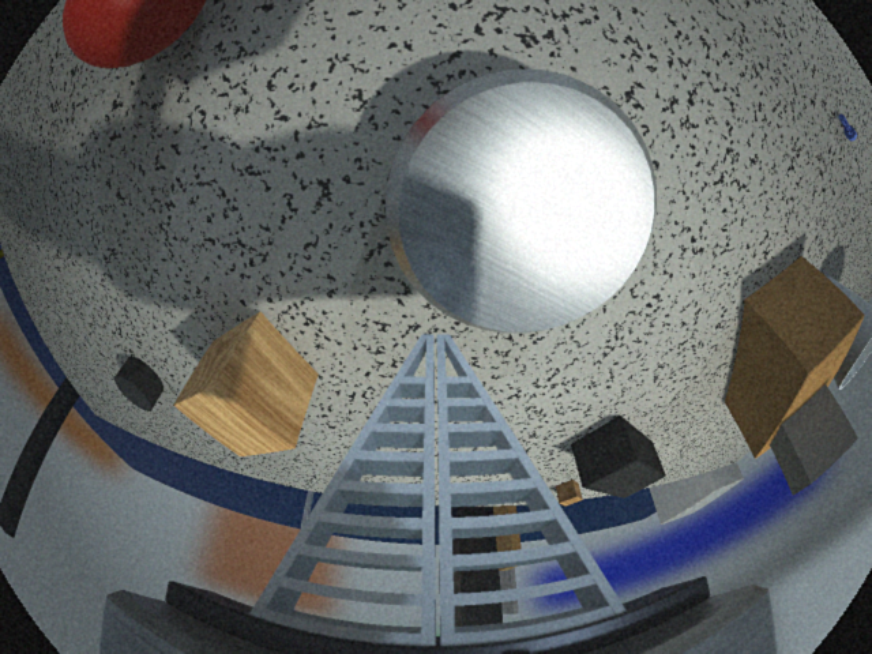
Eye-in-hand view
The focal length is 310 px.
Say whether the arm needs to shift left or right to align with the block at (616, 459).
right
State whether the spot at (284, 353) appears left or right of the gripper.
left
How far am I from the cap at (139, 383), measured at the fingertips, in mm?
237 millimetres
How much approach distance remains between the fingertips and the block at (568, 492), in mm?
17 millimetres
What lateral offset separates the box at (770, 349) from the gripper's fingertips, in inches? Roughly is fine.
8 inches to the right
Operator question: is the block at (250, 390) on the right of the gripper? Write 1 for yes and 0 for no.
0
